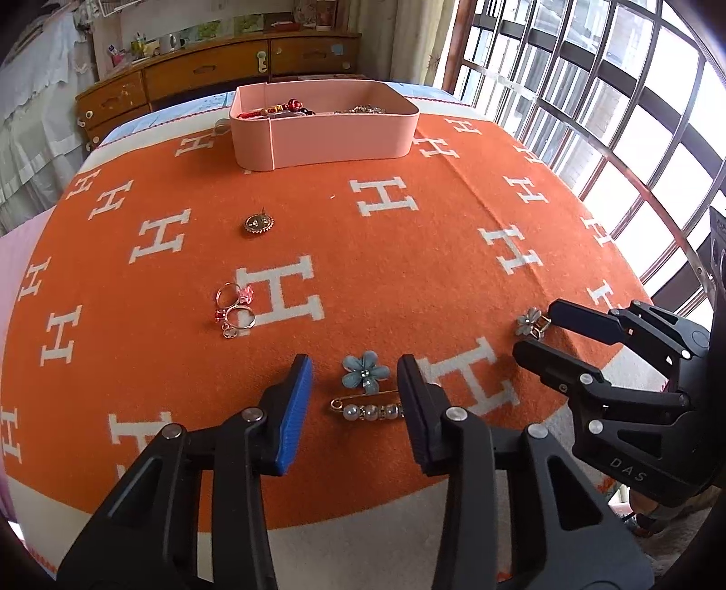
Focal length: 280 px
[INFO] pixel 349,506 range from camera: 10.6 cm
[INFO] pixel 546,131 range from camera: 56.9 cm
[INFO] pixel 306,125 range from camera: 22.1 cm
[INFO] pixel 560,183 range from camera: 32.2 cm
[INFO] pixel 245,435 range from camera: 6.7 cm
